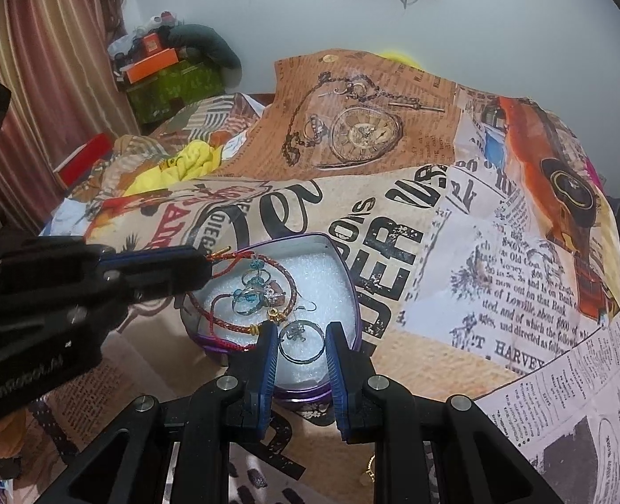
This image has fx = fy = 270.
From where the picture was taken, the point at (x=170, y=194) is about 335mm away.
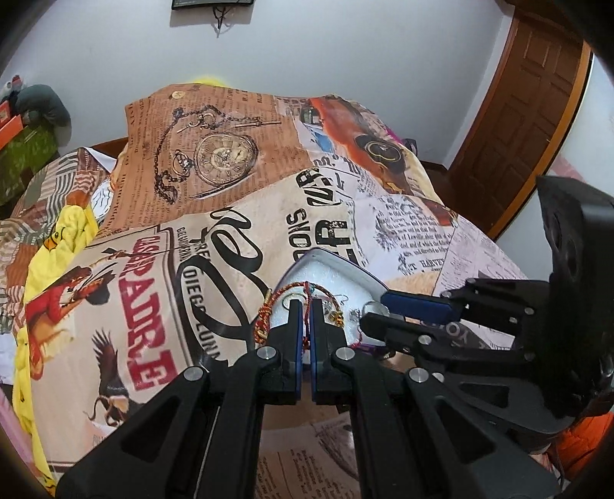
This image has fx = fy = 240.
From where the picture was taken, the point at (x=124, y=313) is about 149mm away.
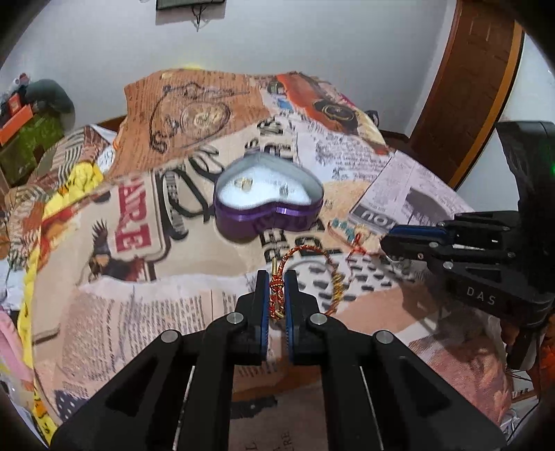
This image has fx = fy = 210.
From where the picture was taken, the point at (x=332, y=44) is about 1054mm away.
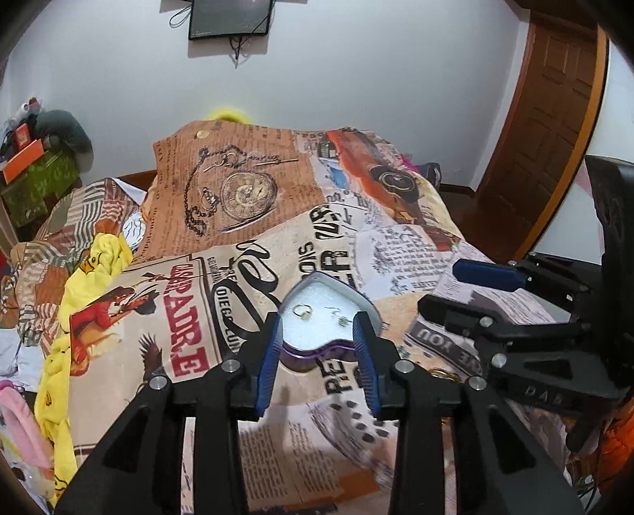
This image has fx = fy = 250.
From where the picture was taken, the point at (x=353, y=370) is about 217mm away.
